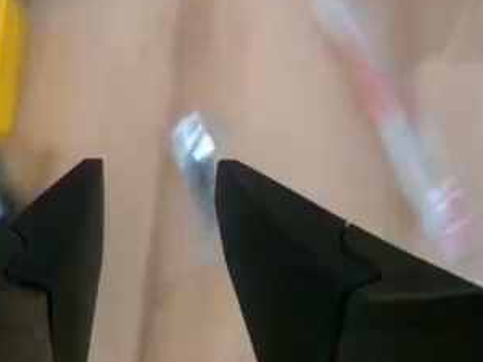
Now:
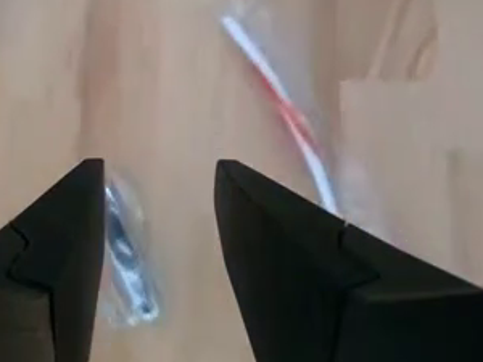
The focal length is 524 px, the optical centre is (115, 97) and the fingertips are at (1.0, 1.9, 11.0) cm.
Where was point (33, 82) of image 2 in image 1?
[128, 43]
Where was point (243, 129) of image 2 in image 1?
[327, 95]
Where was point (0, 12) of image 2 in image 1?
out of view
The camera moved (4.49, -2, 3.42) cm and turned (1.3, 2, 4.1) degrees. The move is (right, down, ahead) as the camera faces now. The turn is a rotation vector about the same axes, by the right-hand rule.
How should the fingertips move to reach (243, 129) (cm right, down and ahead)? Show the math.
Same point in image 1: (327, 95)
Lens distortion: small
With the camera's turn undone = (327, 95) rotated by (-1.3, -2, -4.1) degrees = (306, 93)
Parallax in x = 306 - 243 = 63 px
Pixels from centre = 306 - 115 = 191 px
Depth = (focal length × move right - pixels from centre × move ahead) / parallax = (524 × 4.49 - 191 × 3.42) / 63 = (2352.76 - 653.22) / 63 = 1699.54 / 63 = 27.0 cm
Right of the camera = (x - centre x) × depth / focal length = (243 - 115) × 27.0 / 524 = 6.6 cm
Down from the camera = (y - centre y) × depth / focal length = (129 - 97) × 27.0 / 524 = 1.6 cm
From the fingertips = (right, down, depth) - fingertips = (6.6, 1.6, 27.0) - (1.0, 1.9, 11.0) = (5.6, -0.3, 16.0) cm
Between the fingers? no
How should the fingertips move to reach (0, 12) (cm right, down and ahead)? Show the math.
Same point in image 1: out of view, so can't triangulate
Estimated depth ≈ 33.3 cm
Right of the camera = (x - centre x) × depth / focal length = (0 - 115) × 33.3 / 524 = -7.3 cm
Down from the camera = (y - centre y) × depth / focal length = (12 - 97) × 33.3 / 524 = -5.4 cm
From the fingertips = (right, down, depth) - fingertips = (-7.3, -5.4, 33.3) - (1.0, 1.9, 11.0) = (-8.3, -7.3, 22.3) cm
Between the fingers? no
